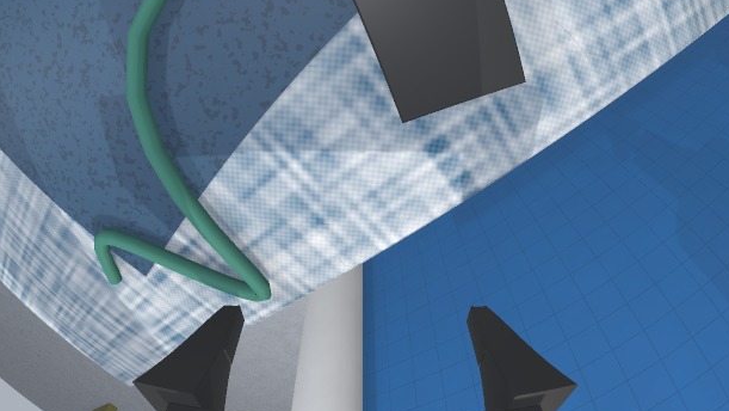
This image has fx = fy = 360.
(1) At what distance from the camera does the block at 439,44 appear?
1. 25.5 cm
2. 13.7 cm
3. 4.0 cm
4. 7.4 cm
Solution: 4.
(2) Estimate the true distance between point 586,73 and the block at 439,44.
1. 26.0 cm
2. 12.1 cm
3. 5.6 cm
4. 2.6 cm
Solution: 3.
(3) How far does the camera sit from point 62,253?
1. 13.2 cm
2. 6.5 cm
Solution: 1.
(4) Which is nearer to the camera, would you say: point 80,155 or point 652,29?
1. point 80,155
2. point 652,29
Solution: 2.
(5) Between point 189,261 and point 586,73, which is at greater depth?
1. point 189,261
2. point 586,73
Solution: 1.
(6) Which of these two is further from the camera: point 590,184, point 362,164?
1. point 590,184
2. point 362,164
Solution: 1.
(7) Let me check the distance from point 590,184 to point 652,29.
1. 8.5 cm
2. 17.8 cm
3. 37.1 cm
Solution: 3.
